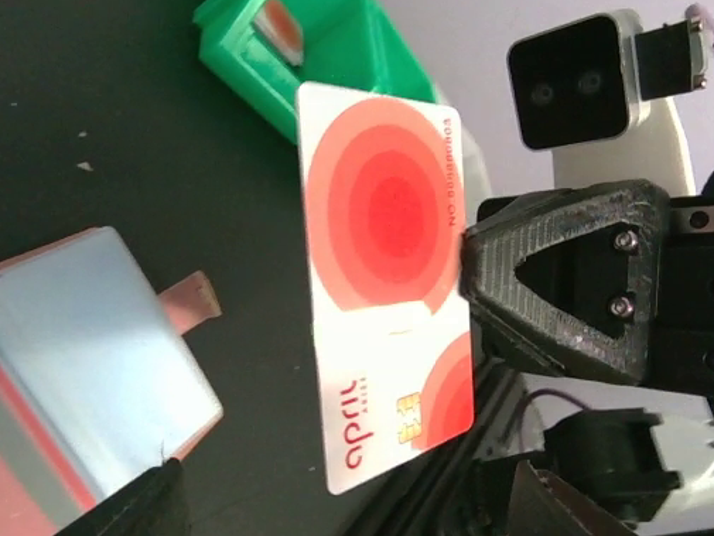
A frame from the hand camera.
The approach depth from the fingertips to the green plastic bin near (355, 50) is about 41.3 centimeters.
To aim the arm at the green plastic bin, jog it 0.1 centimeters to the right and 6.5 centimeters up.
